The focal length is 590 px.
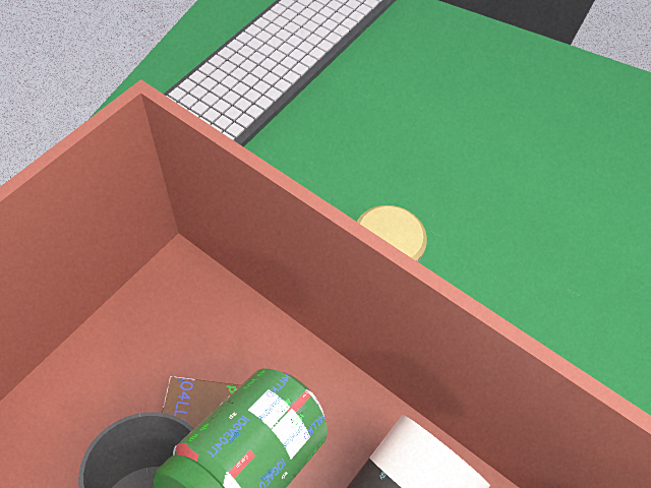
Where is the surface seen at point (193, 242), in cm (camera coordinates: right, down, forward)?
(-14.5, -0.2, 64.1)

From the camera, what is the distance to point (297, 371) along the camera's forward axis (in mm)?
583

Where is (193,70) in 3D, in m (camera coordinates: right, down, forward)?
(-0.173, -0.227, 0.764)

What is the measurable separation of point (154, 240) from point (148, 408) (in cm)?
17.2

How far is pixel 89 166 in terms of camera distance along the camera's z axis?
462mm

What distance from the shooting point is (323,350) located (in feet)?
1.957

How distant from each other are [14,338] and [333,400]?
0.297 meters

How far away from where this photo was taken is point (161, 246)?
636 millimetres

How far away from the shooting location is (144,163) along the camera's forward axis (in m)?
0.524

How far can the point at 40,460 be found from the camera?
1.713 feet

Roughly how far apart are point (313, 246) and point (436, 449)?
172 millimetres

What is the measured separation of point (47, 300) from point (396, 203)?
1.282 ft

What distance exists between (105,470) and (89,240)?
203 mm

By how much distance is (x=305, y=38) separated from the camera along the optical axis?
2.647ft

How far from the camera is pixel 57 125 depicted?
1.783 m

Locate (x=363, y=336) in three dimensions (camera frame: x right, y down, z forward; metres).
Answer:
(0.034, 0.082, 0.526)

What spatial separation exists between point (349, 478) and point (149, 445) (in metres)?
0.196

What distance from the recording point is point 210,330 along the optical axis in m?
0.597
